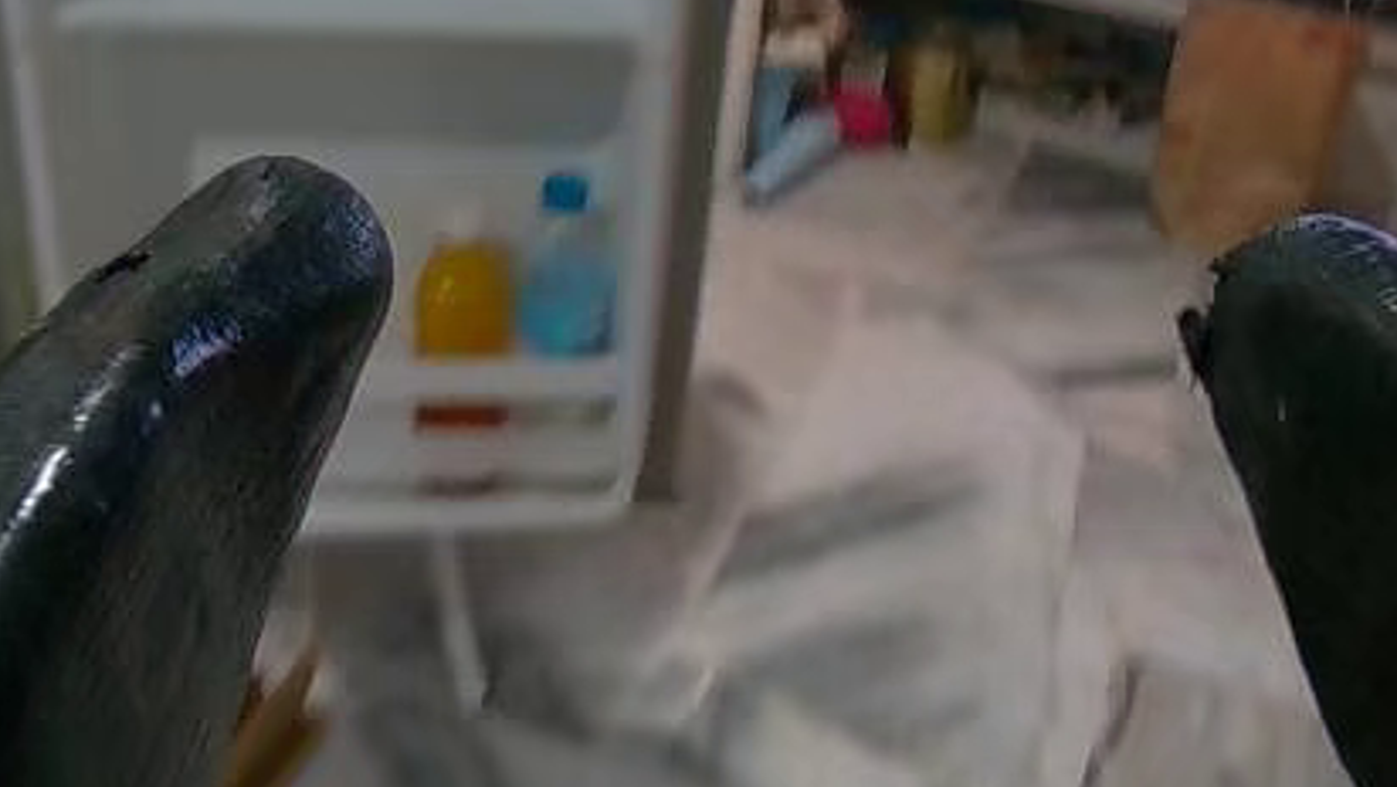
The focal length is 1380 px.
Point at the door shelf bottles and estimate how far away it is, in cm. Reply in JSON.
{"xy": [462, 300], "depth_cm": 85.1}
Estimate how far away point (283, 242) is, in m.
0.09
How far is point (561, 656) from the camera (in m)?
1.16
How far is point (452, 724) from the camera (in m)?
1.08
